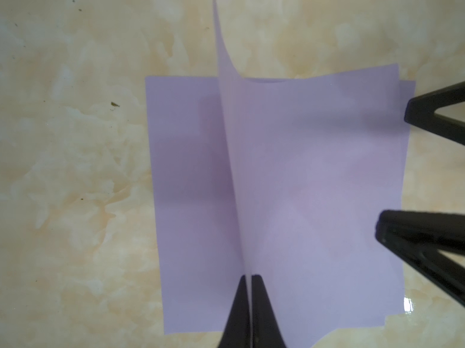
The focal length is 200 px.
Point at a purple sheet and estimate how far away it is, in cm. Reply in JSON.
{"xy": [313, 136], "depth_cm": 15.2}
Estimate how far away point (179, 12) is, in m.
0.134
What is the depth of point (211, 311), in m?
0.174
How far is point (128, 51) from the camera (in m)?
0.137
